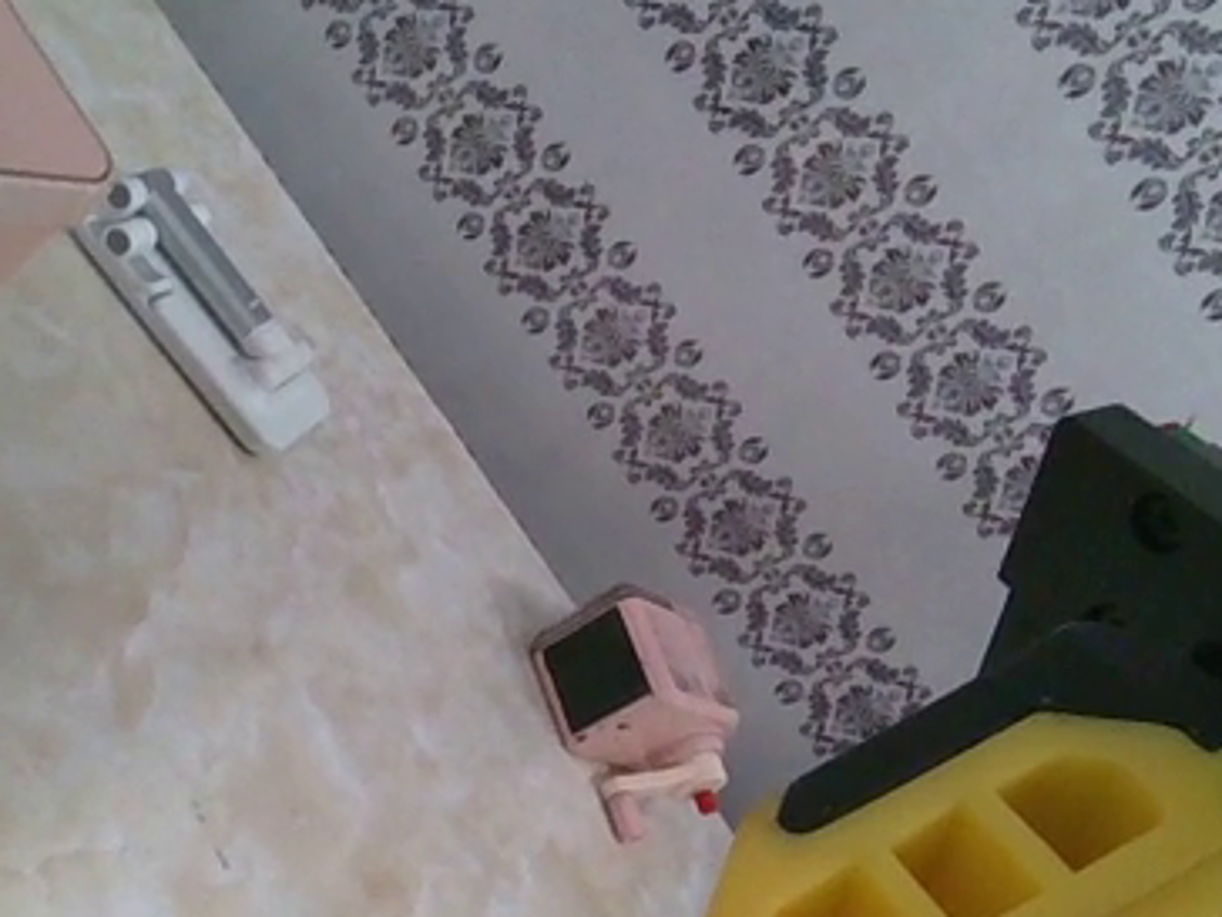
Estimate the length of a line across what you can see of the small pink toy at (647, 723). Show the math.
Physical span ≈ 9.5 cm
Edge pixels: (597, 595), (675, 795)
Apparent span = √((675 − 597)² + (795 − 595)²) = 215 px
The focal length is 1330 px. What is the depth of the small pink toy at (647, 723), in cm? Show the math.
Depth = focal length × physical span ÷ apparent span = 1330 × 9.5 ÷ 215 = 58.8 cm
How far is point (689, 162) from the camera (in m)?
0.646
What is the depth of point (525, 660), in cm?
57.6
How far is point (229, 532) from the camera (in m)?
0.447
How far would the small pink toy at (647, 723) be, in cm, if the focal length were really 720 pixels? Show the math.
Depth = focal length × physical span ÷ apparent span = 720 × 9.5 ÷ 215 = 31.8 cm
